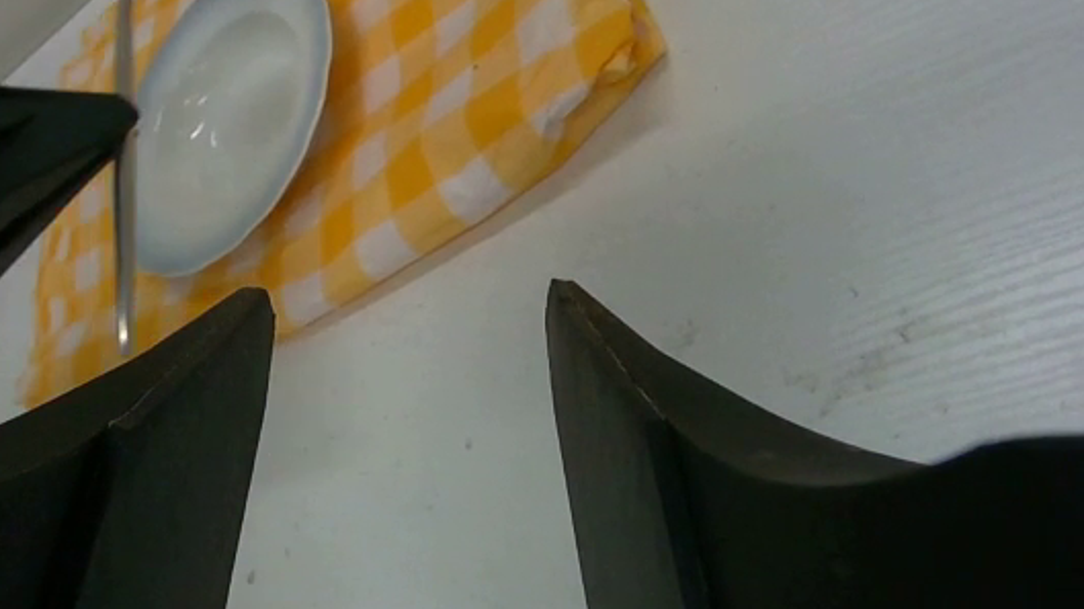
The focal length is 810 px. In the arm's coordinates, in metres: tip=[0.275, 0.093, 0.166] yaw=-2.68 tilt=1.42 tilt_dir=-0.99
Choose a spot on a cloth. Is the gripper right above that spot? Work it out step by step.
Cloth: at (488, 31)
Where the gripper would land: (727, 433)
Gap right in the picture ~ -0.057 m
Gap up in the picture ~ 0.167 m
Picture right, in the arm's axes = (cos(yaw), sin(yaw)) = (cos(-2.68), sin(-2.68)) = (-0.895, -0.445)
Picture up, in the arm's axes = (-sin(yaw), cos(yaw)) = (0.445, -0.895)
Move = gap right * picture right + gap up * picture up = -0.057 * (-0.895, -0.445) + 0.167 * (0.445, -0.895) = (0.125, -0.124) m
Goal = tip + move = (0.275, 0.093) + (0.125, -0.124) = (0.400, -0.031) m
Length of the move = sqrt(0.125**2 + (-0.124)**2) = 0.176 m
Lined up (within 0.02 m)? 0.176 >= 0.02, so no
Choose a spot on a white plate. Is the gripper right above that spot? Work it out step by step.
White plate: at (234, 87)
Where the gripper would land: (727, 433)
Gap right in the picture ~ -0.236 m
Gap up in the picture ~ 0.226 m
Picture right, in the arm's axes = (cos(yaw), sin(yaw)) = (cos(-2.68), sin(-2.68)) = (-0.895, -0.445)
Picture up, in the arm's axes = (-sin(yaw), cos(yaw)) = (0.445, -0.895)
Move = gap right * picture right + gap up * picture up = -0.236 * (-0.895, -0.445) + 0.226 * (0.445, -0.895) = (0.312, -0.097) m
Goal = tip + move = (0.275, 0.093) + (0.312, -0.097) = (0.587, -0.004) m
Length of the move = sqrt(0.312**2 + (-0.097)**2) = 0.327 m
Lined up (within 0.02 m)? 0.327 >= 0.02, so no
